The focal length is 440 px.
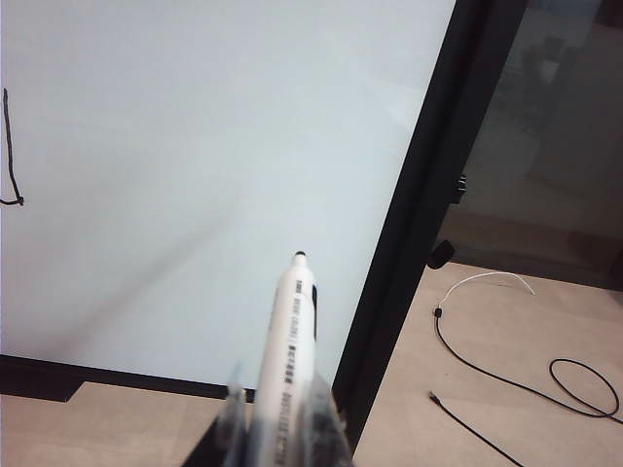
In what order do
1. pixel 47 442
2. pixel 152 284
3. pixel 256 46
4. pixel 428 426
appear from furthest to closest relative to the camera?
1. pixel 428 426
2. pixel 47 442
3. pixel 152 284
4. pixel 256 46

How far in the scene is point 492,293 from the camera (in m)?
2.051

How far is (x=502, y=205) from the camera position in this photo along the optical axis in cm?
211.7

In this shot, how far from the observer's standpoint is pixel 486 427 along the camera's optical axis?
4.299 feet

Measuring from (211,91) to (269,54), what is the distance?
4.2cm

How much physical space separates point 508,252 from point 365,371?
2085 millimetres

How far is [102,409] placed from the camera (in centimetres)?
114.2

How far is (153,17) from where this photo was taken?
0.257 m

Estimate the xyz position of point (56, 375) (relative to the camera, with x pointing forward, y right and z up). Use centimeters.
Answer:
(37.5, -21.9, -12.1)

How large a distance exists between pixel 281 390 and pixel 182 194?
233mm

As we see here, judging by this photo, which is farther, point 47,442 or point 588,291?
point 588,291

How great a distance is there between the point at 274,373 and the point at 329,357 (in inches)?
11.19

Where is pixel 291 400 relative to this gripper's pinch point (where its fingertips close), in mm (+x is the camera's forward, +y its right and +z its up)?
(0, 3, 1)

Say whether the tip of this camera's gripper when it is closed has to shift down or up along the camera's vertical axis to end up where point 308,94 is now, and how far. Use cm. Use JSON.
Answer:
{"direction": "up", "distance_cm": 12.3}

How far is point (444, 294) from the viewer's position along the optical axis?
1.941 meters

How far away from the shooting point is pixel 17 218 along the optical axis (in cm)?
31.4

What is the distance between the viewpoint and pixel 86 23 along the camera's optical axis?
258 millimetres

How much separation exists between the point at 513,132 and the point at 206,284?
1.924 meters

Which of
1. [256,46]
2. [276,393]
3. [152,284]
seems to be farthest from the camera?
[152,284]

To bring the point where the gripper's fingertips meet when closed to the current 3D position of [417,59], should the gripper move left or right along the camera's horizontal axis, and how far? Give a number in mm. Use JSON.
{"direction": "right", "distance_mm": 70}

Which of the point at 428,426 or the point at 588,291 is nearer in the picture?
the point at 428,426

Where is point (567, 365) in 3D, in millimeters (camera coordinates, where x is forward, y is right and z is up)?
(1685, 947, -505)

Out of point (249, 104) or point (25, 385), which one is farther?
point (25, 385)

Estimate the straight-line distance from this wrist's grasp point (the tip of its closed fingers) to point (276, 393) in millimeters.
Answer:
2

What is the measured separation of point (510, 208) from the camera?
2.128 metres

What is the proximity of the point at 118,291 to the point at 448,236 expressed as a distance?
6.583 feet

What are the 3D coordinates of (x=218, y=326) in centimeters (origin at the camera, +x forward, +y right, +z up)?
(35.7, -7.9, -7.6)
